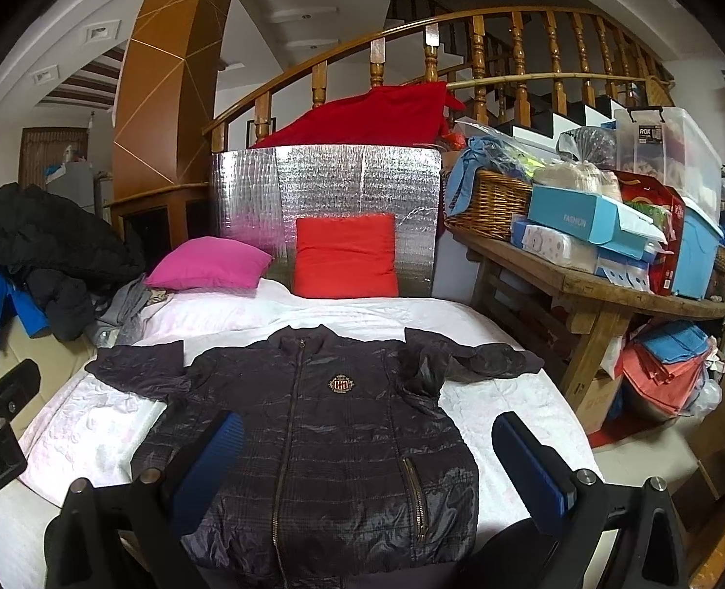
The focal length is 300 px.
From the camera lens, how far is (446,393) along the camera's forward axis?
0.56 meters

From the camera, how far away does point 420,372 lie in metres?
0.49

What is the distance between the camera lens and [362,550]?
24.8 centimetres

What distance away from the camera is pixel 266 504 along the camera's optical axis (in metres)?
0.29

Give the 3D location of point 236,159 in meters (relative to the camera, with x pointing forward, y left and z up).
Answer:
(1.130, 0.545, 0.601)

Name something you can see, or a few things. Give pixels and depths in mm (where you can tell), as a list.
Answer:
- cluttered wooden table [599, 292]: 522 mm
- white bed cover [92, 429]
- dark quilted zip jacket [321, 443]: 405 mm
- silver foil panel [326, 195]: 1228 mm

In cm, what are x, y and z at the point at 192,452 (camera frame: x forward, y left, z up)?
(7.3, 5.4, -4.8)

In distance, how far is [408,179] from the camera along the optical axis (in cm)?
119.2

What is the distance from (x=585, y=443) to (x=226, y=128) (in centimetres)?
169.0

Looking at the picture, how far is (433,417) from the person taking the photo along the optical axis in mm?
466

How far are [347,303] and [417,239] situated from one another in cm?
48.8

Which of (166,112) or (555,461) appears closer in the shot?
(555,461)

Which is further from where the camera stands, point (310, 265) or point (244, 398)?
point (310, 265)

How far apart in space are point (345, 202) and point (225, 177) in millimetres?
550

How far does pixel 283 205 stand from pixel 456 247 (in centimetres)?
79.9

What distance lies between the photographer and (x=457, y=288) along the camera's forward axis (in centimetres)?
139.7

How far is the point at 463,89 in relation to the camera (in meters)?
1.18

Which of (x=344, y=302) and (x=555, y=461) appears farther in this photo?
(x=344, y=302)
